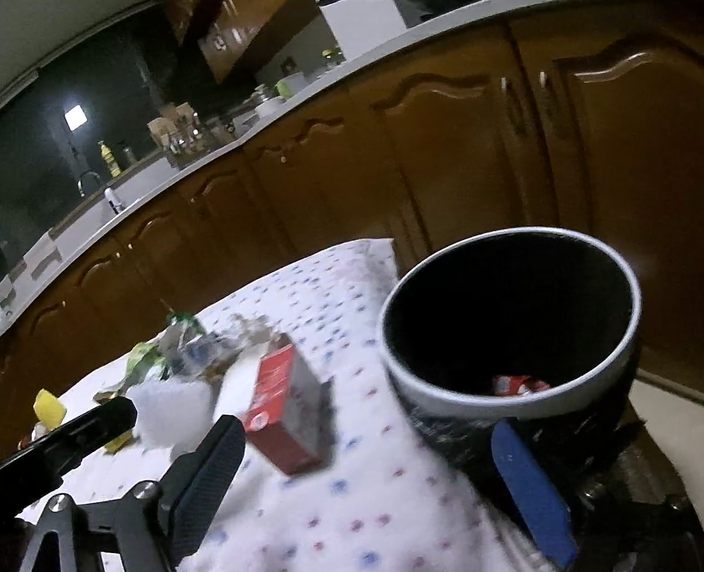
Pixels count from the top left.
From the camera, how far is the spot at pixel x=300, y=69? The camera is 166.0 centimetres from the spot at pixel x=300, y=69.
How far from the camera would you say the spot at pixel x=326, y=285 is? Its depth is about 41.4 centimetres.
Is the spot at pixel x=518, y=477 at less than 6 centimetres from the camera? No
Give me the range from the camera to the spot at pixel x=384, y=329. About 25.5 centimetres.
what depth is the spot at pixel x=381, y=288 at 39.5 centimetres or so.
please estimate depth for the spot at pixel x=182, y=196 Around 139.0 centimetres.
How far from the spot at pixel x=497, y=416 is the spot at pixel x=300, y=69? Roughly 202.4 centimetres.
